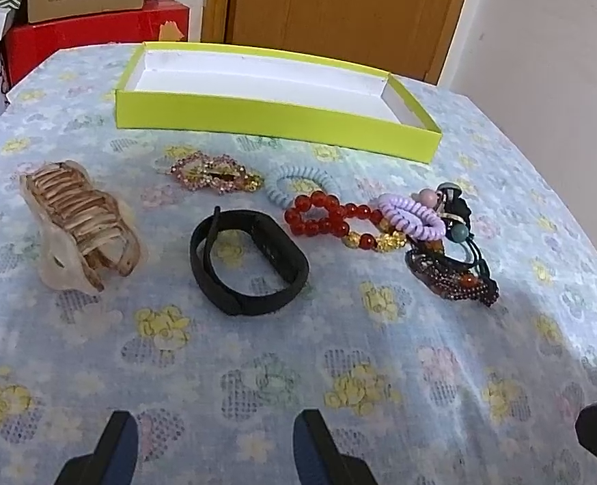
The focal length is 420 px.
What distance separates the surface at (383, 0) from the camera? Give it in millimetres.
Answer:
1123
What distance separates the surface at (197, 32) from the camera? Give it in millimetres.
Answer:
973
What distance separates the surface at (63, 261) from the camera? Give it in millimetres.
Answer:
173
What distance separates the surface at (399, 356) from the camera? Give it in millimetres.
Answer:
197
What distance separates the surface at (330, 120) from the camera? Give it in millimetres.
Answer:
327
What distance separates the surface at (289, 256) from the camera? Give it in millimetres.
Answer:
217
